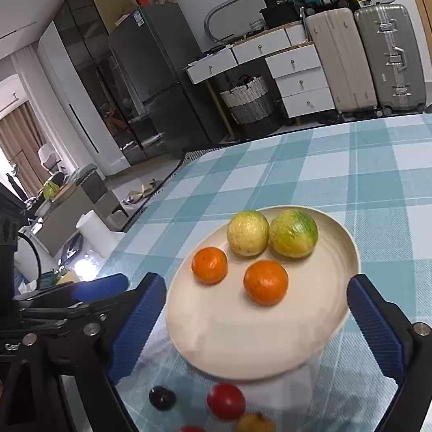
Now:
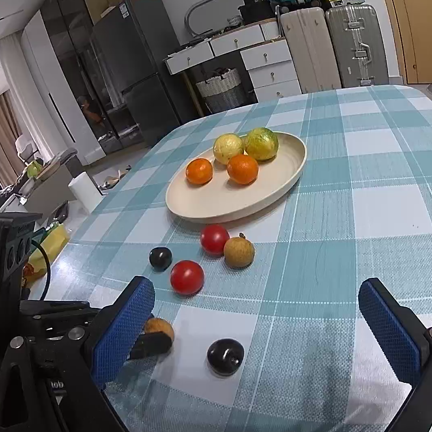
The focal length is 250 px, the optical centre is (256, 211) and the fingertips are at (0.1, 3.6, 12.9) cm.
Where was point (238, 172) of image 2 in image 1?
[259, 293]
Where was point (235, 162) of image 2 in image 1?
[255, 280]
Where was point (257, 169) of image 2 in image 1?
[287, 282]
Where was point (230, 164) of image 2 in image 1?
[248, 277]
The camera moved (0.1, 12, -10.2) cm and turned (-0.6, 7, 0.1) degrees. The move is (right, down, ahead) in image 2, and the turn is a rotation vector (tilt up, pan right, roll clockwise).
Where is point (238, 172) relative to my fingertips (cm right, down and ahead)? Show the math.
Match in image 1: (259, 293)
Lens distortion: small
Corrected for the turn = (259, 293) rotated by (0.6, -7, -0.1) degrees = (229, 291)
Parallax in y = 291 − 172 = 119 px
Pixels from centre = 291 − 211 = 80 px
Depth = (focal length × move down − pixels from centre × move ahead) ÷ parallax = (250 × 12 − 80 × (-10.2)) ÷ 119 = (3000 − (-816)) ÷ 119 = 3816 ÷ 119 = 32.1 cm
Right of the camera = (x − centre x) × depth ÷ focal length = (238 − 256) × 32.1 ÷ 250 = -2.3 cm
Down from the camera = (y − centre y) × depth ÷ focal length = (172 − 211) × 32.1 ÷ 250 = -5.0 cm
Offset = (right, down, depth) − fingertips = (-2.3, -5.0, 32.1) − (0.1, 3.6, 12.9) = (-2.4, -8.6, 19.2) cm
Would closing now pinch that exact spot? no
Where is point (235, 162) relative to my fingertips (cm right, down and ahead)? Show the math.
Match in image 1: (255, 280)
Lens distortion: small
Corrected for the turn = (255, 280) rotated by (0.6, -7, -0.1) degrees = (224, 278)
Parallax in y = 278 − 162 = 116 px
Pixels from centre = 278 − 211 = 67 px
Depth = (focal length × move down − pixels from centre × move ahead) ÷ parallax = (250 × 12 − 67 × (-10.2)) ÷ 116 = (3000 − (-683.4)) ÷ 116 = 3683.4 ÷ 116 = 31.8 cm
Right of the camera = (x − centre x) × depth ÷ focal length = (235 − 256) × 31.8 ÷ 250 = -2.7 cm
Down from the camera = (y − centre y) × depth ÷ focal length = (162 − 211) × 31.8 ÷ 250 = -6.2 cm
Offset = (right, down, depth) − fingertips = (-2.7, -6.2, 31.8) − (0.1, 3.6, 12.9) = (-2.8, -9.8, 18.9) cm
Would closing now pinch that exact spot? no
